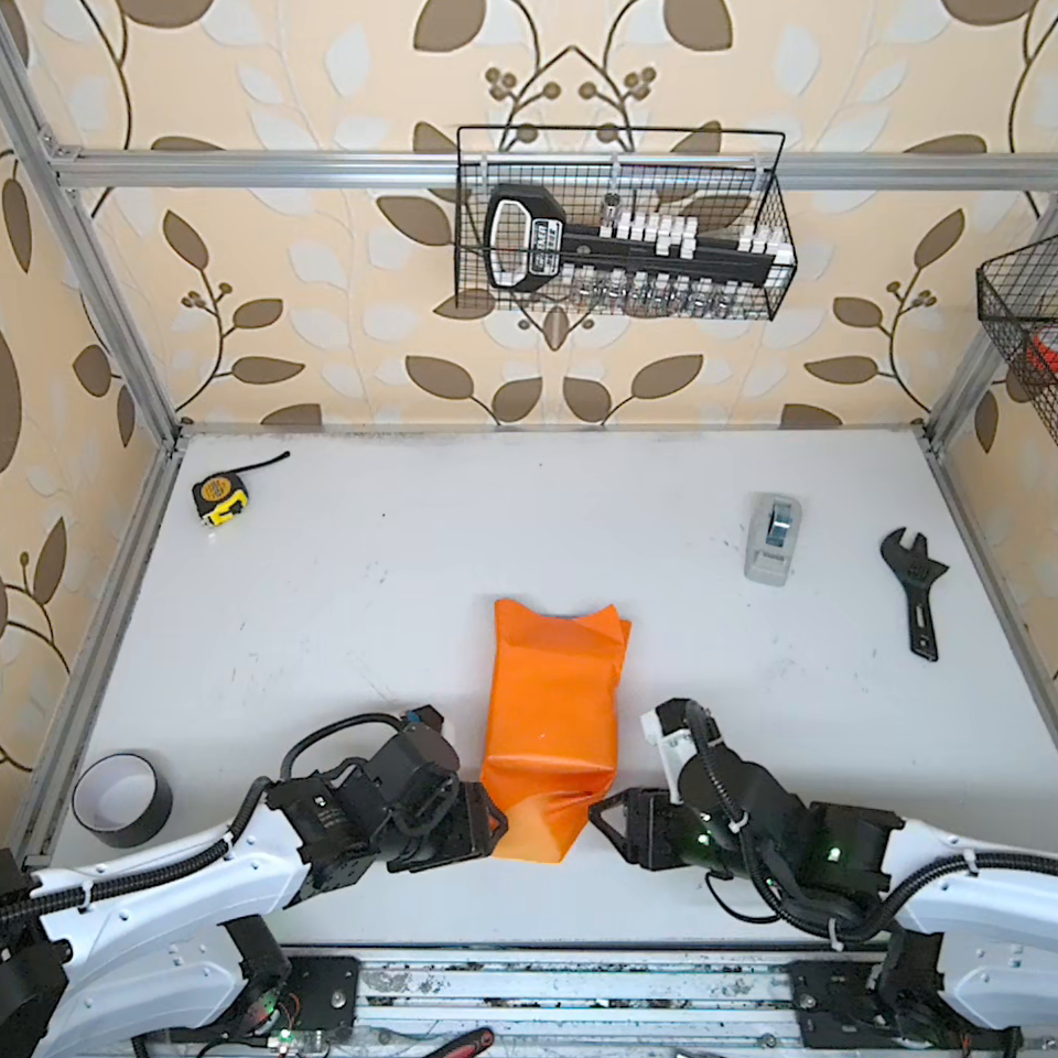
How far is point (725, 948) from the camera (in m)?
0.795
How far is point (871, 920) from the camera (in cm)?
59.0
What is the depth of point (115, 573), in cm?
113.1
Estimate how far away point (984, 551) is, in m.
1.145
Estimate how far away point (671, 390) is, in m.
1.213
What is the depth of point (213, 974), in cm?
61.2
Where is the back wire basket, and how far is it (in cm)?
(550, 222), 83.2 cm
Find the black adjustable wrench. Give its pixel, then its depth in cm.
(914, 563), 105.8 cm
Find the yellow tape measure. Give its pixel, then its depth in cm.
(217, 497), 110.3 cm
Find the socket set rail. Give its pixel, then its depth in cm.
(530, 247), 86.1 cm
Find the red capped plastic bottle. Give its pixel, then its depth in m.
(1057, 348), 0.890 m
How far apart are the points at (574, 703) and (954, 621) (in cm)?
52.0
